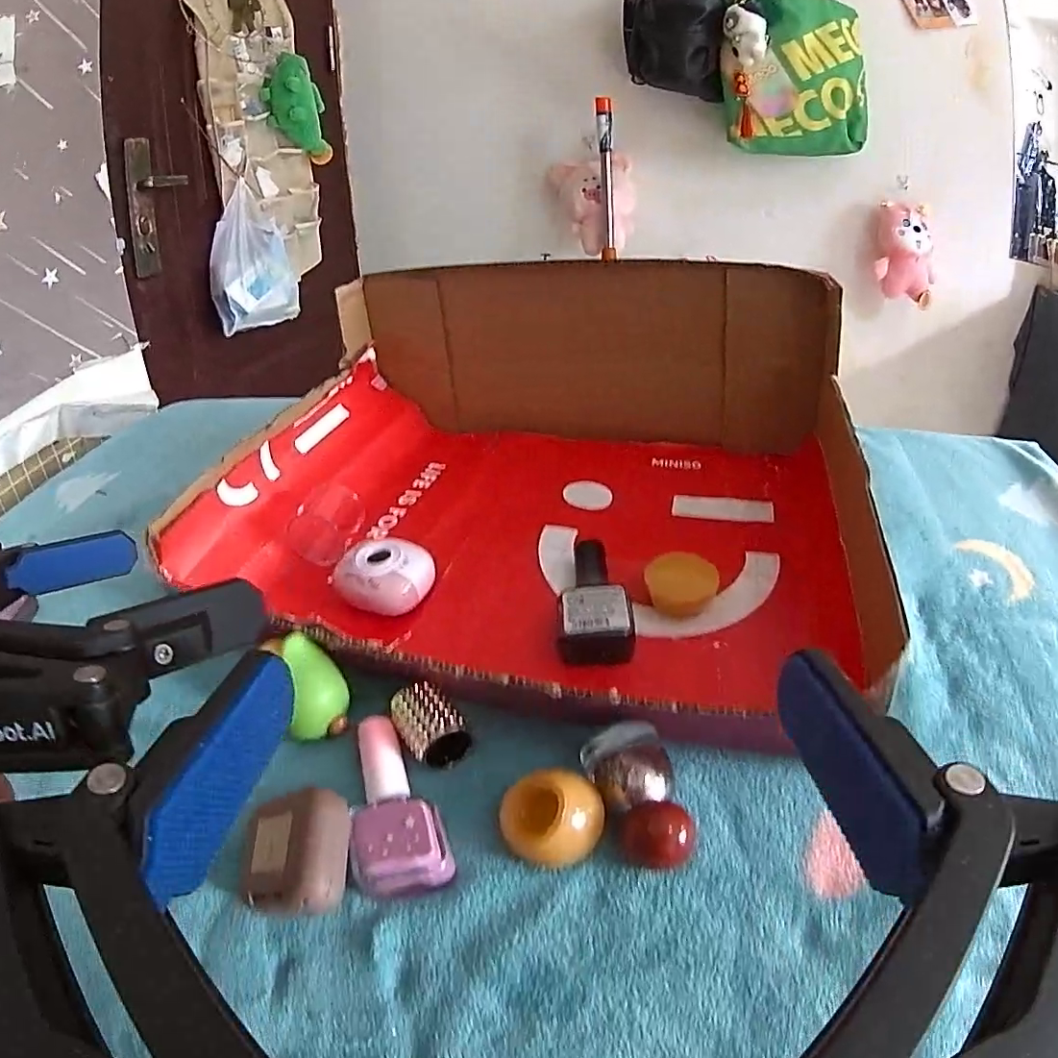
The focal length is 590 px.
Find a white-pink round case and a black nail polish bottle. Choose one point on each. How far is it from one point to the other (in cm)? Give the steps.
White-pink round case: pixel (385, 576), depth: about 28.7 cm
Black nail polish bottle: pixel (595, 607), depth: about 26.3 cm
Offset in the image plane: about 10.3 cm
Depth offset = 28.7 - 26.3 = 2.4 cm
Straight-line distance = sqrt(offset in the image plane^2 + depth offset^2) = sqrt(10.3^2 + 2.4^2) = 10.6 cm
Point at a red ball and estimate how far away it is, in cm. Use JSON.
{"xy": [659, 833], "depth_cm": 16.9}
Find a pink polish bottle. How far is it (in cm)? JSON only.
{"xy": [398, 828], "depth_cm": 17.6}
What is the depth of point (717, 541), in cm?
33.3
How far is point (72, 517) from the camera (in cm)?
41.7
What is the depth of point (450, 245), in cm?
144.8
